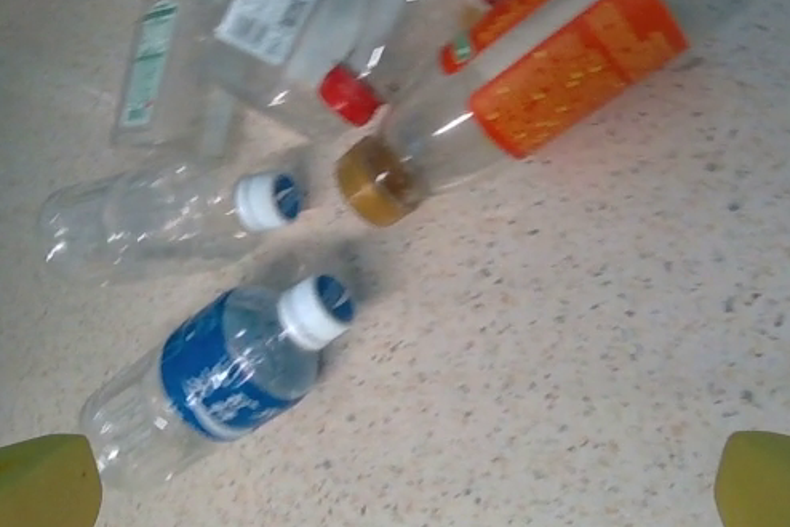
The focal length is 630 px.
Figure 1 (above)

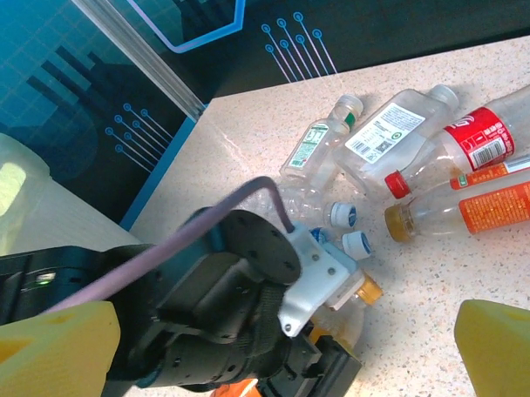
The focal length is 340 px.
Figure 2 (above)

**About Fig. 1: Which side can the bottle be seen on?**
left

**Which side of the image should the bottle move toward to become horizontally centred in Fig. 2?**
left

